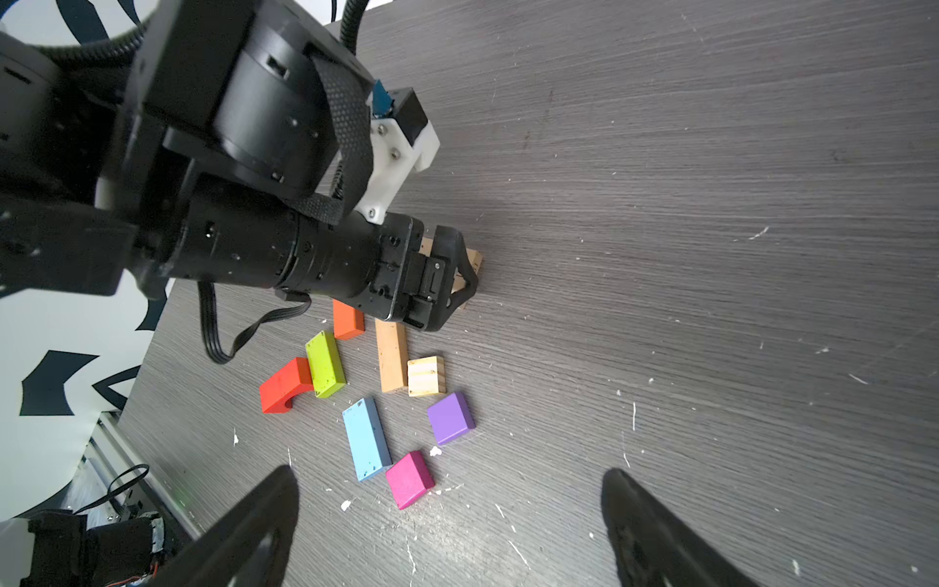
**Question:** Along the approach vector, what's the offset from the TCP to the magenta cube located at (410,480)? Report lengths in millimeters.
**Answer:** Looks like 110 mm.

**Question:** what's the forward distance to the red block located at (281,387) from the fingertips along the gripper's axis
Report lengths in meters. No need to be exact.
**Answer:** The red block located at (281,387) is 0.20 m ahead.

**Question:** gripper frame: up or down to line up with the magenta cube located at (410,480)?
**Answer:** In gripper coordinates, pointing straight at the magenta cube located at (410,480) requires the gripper to move down.

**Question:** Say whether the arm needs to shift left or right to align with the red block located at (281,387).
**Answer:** Looks like left.

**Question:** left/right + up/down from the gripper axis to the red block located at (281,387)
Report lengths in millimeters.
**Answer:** The alignment correction needed for the red block located at (281,387) in gripper coordinates is 172 mm to the left and 146 mm down.

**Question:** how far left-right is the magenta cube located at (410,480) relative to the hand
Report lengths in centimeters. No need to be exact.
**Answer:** About 3 cm to the left.

